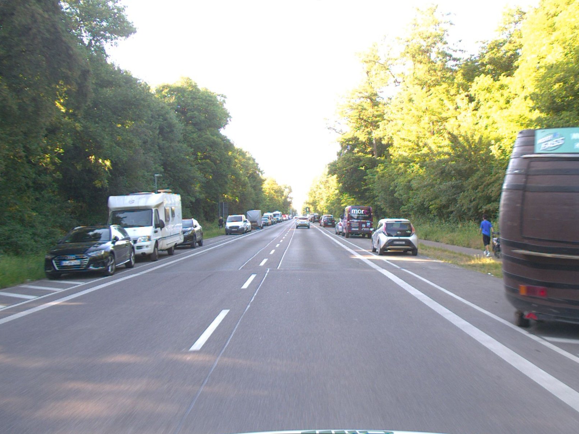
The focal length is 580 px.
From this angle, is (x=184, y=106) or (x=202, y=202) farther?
(x=202, y=202)

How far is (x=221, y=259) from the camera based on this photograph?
22526 mm

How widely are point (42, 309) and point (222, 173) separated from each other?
6533 cm

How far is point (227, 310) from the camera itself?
9.64 metres

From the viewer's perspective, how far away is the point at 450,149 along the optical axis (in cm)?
3708

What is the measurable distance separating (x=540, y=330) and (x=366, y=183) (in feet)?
235

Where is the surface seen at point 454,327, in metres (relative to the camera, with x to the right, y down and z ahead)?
(2.32, 1.49, 8.13)

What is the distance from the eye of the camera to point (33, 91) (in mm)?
18411

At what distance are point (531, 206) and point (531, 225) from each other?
0.25 metres

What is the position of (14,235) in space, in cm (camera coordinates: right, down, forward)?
(-1208, 79, 2631)

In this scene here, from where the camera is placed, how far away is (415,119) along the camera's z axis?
47888mm

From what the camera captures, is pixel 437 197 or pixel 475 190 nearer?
pixel 475 190

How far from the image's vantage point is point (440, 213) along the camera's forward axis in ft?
145

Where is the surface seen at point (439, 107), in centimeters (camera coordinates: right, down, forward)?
(1257, -876, 4839)

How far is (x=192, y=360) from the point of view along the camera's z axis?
6.47 meters

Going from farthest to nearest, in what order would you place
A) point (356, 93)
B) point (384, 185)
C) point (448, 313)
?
1. point (356, 93)
2. point (384, 185)
3. point (448, 313)

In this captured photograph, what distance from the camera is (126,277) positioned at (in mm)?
16368

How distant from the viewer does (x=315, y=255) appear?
2306cm

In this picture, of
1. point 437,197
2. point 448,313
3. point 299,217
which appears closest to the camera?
point 448,313

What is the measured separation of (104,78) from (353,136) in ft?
166

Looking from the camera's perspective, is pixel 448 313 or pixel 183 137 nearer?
pixel 448 313

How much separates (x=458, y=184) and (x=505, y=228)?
27697 mm

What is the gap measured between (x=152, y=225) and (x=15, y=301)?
35.7ft
